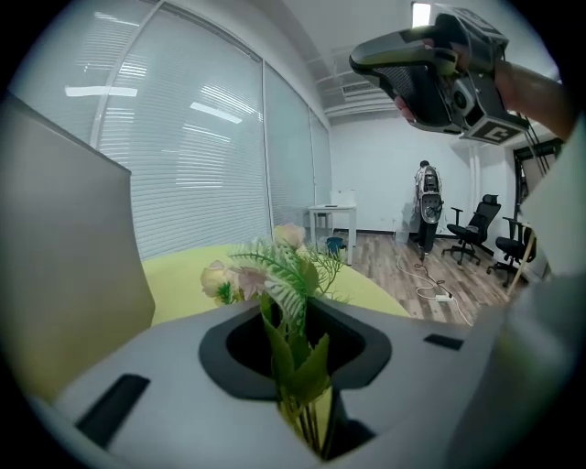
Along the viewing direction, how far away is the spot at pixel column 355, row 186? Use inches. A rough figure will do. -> 116 inches
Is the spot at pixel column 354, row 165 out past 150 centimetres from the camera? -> yes
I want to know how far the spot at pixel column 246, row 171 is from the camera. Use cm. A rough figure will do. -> 94 centimetres
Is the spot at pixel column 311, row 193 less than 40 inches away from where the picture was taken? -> no
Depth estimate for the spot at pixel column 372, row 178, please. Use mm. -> 2764 millimetres
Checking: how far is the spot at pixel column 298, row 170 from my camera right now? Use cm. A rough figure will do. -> 161 centimetres
